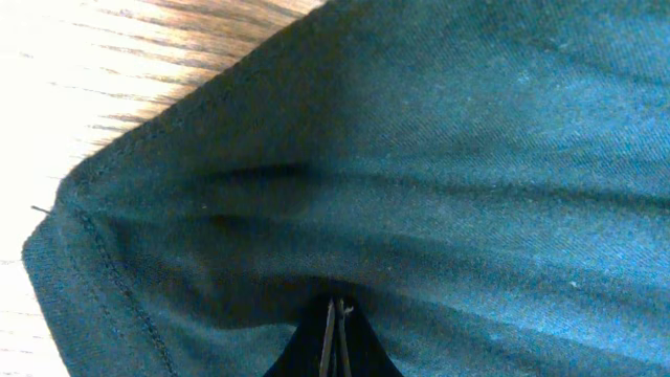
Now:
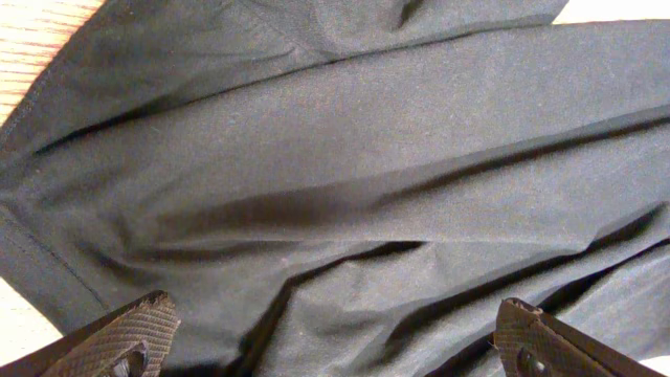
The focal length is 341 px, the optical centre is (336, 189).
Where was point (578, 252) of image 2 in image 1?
out of view
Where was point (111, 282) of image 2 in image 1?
out of view
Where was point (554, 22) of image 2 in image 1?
out of view
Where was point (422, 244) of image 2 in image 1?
out of view
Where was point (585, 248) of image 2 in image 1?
out of view
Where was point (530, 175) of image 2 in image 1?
out of view
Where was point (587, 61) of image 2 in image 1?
out of view
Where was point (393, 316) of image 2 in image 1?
out of view
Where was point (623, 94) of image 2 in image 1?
out of view
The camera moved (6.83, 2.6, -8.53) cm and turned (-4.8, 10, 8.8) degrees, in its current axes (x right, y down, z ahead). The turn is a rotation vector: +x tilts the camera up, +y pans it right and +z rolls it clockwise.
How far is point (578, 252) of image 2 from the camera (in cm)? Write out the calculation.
In image 1: out of view, so can't triangulate
Estimated depth ≈ 27.2 cm
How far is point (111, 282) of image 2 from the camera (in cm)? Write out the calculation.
In image 1: out of view, so can't triangulate
Estimated depth ≈ 18.8 cm
